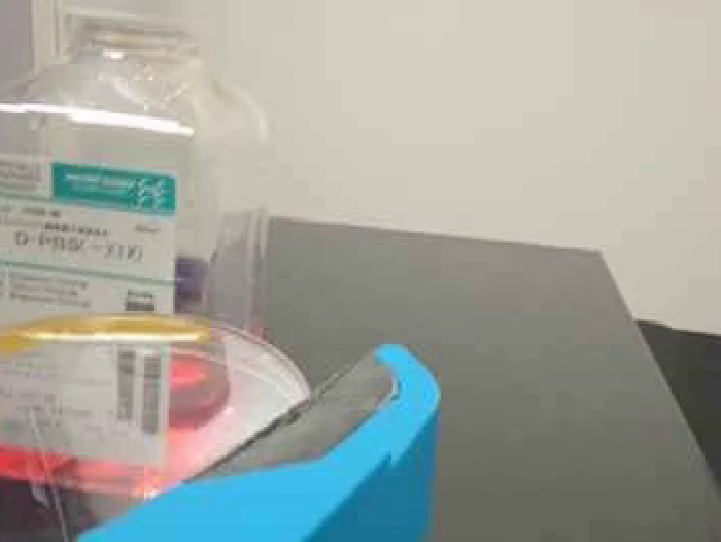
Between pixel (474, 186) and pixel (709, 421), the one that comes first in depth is pixel (709, 421).
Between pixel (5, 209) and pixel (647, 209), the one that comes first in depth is pixel (5, 209).
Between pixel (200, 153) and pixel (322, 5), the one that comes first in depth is pixel (200, 153).
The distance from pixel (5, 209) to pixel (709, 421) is 694mm.
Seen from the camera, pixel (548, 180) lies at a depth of 1035mm.
